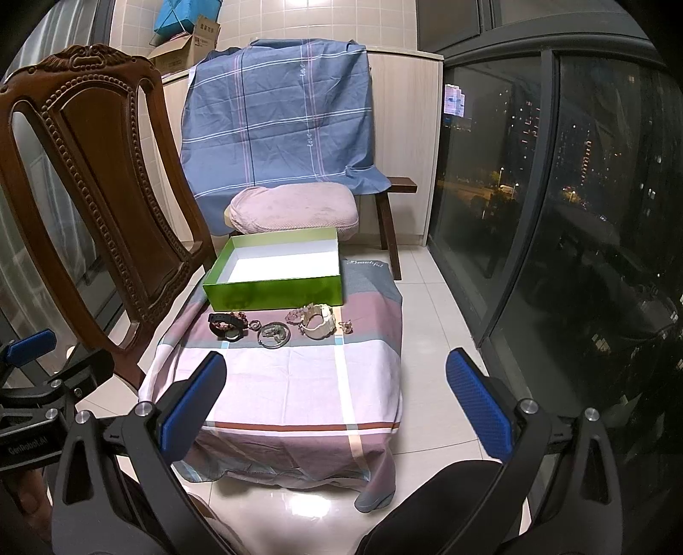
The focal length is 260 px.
farther one between point [316, 77] and the cloth-covered desk at [281, 384]: Point [316, 77].
farther from viewpoint point [327, 176] vs point [448, 326]: Point [327, 176].
far object point [389, 462] vs point [238, 456]: Point [238, 456].
point [380, 467] depth from viewpoint: 30.6 centimeters.
true distance the cloth-covered desk at [281, 384] to point [238, 456]: 18.2 centimeters.
